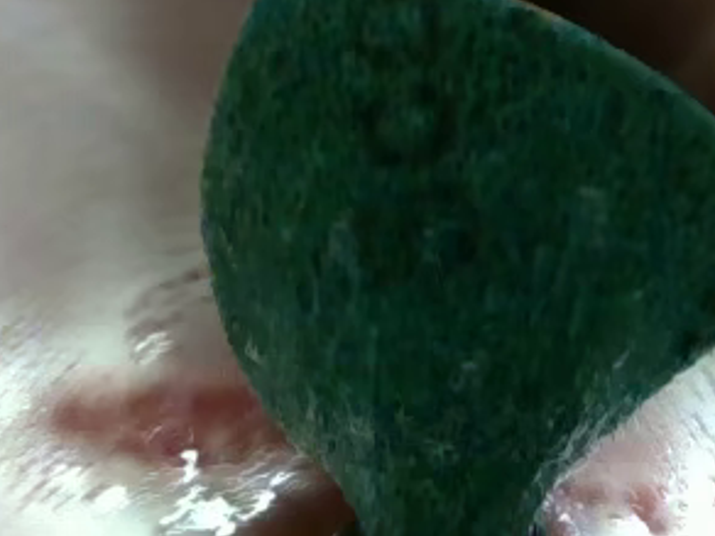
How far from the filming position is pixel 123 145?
10.0 cm

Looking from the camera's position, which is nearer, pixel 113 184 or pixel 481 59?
pixel 481 59

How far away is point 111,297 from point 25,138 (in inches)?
0.86

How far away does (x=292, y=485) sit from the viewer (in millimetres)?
111

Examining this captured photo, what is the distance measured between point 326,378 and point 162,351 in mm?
31

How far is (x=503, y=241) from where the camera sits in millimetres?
80

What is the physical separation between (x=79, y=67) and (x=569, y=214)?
0.060 meters

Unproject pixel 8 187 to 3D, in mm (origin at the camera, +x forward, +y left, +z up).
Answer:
(102, 42, 10)

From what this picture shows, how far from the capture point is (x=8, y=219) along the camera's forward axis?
0.103 metres

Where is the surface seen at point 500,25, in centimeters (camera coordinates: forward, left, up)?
(7.6, -1.4, 2.3)

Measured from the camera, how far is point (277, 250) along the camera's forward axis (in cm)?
8.6

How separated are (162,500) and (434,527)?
0.047 m

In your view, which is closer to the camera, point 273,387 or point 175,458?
point 273,387

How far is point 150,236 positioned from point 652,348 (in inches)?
2.43

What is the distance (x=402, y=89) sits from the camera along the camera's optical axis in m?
0.077

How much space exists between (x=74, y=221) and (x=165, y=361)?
0.83 inches

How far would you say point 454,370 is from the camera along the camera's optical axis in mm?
81

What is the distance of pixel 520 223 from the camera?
3.16 inches

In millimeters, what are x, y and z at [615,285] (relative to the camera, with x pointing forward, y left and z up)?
(80, -27, -2)

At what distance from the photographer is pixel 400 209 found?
81 mm
